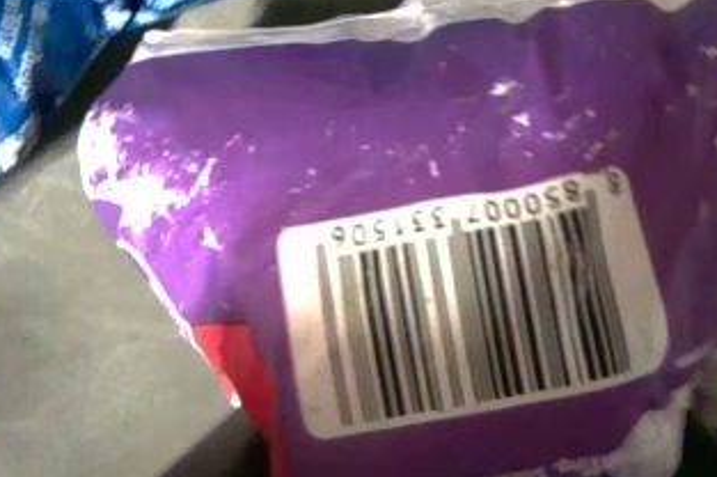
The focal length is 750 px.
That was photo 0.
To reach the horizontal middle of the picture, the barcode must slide left.
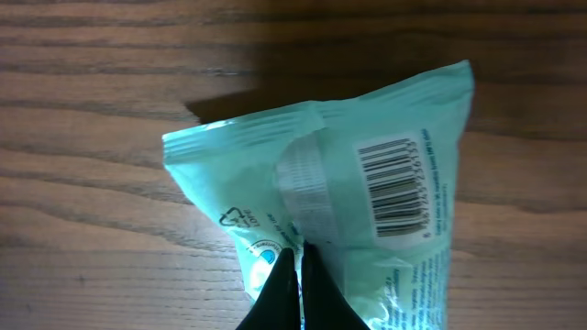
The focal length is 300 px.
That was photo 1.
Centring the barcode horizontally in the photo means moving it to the left.
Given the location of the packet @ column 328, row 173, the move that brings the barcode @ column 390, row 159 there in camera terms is 17 mm left, 4 mm down and 3 mm forward.
